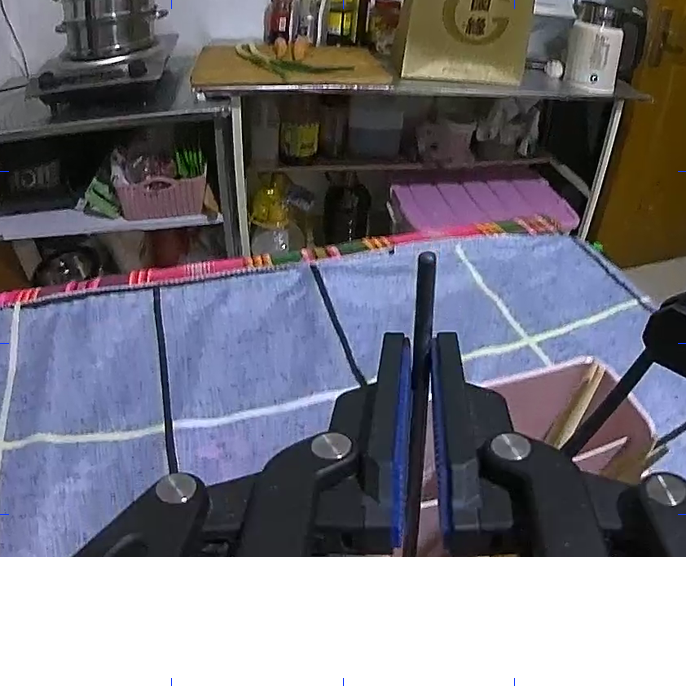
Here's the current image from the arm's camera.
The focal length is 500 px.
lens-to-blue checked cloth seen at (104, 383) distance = 15.4 in
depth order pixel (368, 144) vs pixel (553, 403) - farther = Pixel (368, 144)
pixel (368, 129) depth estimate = 55.8 in
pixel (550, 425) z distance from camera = 10.5 in
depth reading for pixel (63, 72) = 35.9 in
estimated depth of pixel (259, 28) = 51.5 in
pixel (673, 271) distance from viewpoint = 65.8 in
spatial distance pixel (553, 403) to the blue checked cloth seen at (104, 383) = 13.8 in
